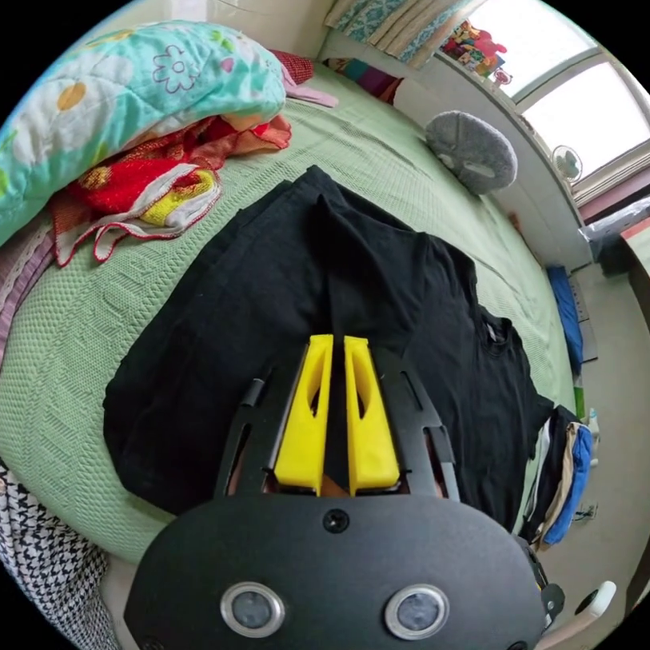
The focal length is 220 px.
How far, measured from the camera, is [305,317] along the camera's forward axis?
20.1 centimetres

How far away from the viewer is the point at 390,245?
0.297 metres

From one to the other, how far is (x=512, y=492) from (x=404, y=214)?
71.5 cm

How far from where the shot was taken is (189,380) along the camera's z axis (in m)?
0.135

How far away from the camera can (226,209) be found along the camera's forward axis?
27.8 centimetres

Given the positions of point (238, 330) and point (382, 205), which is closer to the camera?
point (238, 330)

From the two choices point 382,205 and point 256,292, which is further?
point 382,205

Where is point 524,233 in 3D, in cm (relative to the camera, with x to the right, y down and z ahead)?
(152.7, -77.3, 123.7)

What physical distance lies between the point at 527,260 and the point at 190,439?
170.5 centimetres

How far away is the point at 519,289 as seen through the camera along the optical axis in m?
0.724

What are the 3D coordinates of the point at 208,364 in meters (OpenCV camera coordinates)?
(-0.082, 0.025, 0.143)

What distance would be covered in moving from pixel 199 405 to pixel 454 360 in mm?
314

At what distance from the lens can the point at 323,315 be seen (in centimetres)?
21.3

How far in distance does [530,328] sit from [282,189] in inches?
35.80

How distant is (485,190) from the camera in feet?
2.841

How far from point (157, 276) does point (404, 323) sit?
0.946ft

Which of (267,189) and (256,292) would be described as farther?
(267,189)

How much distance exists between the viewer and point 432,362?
25.5 centimetres

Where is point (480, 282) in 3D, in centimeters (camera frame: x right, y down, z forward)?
(41.4, -12.4, 50.8)

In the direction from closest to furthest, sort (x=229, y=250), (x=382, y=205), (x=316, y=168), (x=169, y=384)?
(x=169, y=384) → (x=229, y=250) → (x=316, y=168) → (x=382, y=205)

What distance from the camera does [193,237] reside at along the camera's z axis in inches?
9.63

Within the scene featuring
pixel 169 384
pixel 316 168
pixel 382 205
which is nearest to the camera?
pixel 169 384

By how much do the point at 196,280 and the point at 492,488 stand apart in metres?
0.633
